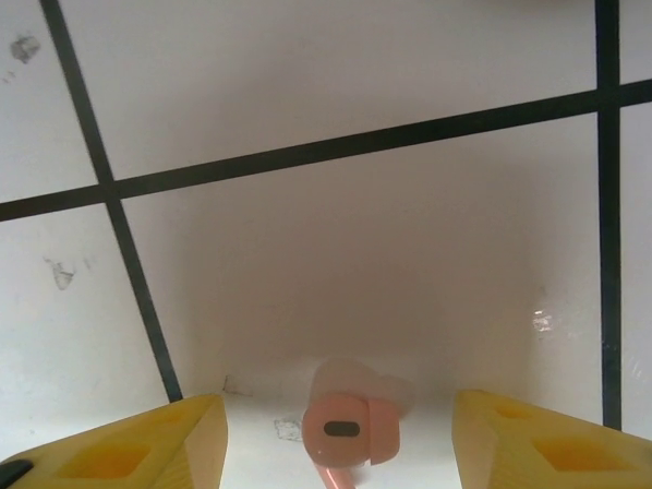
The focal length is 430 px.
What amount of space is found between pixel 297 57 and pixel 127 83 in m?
0.03

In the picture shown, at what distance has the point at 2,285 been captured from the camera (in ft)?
0.33

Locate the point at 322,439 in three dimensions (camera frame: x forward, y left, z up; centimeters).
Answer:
(9.3, 0.1, -4.3)

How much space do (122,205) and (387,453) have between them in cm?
7.8

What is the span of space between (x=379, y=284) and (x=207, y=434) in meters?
0.04

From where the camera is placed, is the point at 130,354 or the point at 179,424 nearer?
the point at 179,424

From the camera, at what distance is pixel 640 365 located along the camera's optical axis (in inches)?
3.56

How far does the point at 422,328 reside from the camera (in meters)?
0.09

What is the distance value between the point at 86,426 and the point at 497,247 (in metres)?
0.11

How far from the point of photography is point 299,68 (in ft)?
0.27

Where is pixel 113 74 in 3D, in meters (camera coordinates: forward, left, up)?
(0.086, 0.042, 0.033)

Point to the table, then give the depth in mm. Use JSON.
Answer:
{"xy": [339, 240], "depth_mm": 90}

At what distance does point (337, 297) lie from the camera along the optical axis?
3.68 inches

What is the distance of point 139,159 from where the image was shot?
0.294ft

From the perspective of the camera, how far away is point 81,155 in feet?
0.30

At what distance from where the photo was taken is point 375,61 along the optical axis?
80mm
